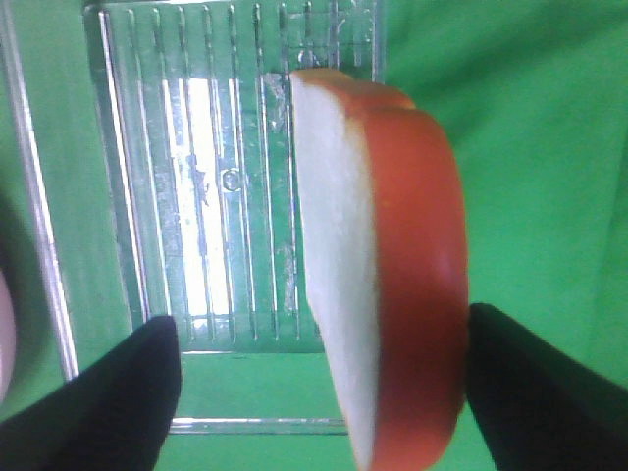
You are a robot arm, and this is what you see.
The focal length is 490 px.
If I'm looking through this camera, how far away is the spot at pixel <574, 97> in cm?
22.2
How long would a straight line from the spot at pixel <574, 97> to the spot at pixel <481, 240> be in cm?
7.7
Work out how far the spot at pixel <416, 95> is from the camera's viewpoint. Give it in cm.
22.4
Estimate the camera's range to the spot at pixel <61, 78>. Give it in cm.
22.5
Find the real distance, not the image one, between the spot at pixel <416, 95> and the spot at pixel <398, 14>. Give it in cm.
3.6
